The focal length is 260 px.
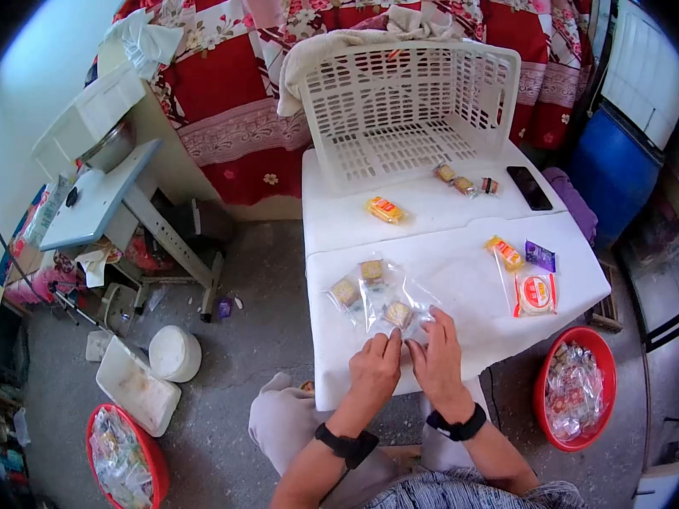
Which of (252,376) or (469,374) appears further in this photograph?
(252,376)

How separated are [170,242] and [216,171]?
1.091 ft

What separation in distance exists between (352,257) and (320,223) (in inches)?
4.80

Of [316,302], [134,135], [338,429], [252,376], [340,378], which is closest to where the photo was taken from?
[338,429]

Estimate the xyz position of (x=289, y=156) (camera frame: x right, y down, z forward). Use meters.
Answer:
(-0.178, -0.352, 0.884)

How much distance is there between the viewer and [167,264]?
101.5 centimetres

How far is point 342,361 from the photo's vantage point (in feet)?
1.335

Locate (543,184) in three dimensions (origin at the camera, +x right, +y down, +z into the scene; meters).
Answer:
(0.550, -0.199, 0.529)

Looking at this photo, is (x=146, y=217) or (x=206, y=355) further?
(x=206, y=355)

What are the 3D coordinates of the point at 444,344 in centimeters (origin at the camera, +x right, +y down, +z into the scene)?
(14.5, 12.3, 32.6)

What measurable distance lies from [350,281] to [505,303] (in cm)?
29.6

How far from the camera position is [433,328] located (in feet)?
1.124

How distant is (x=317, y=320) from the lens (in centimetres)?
45.7

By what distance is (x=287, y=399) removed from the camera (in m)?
0.384

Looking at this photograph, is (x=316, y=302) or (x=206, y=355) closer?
(x=316, y=302)

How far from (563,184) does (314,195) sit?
0.703 m

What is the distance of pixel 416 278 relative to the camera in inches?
18.22

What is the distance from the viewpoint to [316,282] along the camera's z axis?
500 mm

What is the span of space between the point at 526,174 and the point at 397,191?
848 mm

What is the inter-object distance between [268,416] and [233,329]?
0.652 metres

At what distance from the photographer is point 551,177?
537 mm

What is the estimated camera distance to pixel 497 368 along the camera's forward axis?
76.3cm

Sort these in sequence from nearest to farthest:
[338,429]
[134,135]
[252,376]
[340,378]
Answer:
[338,429] → [340,378] → [134,135] → [252,376]
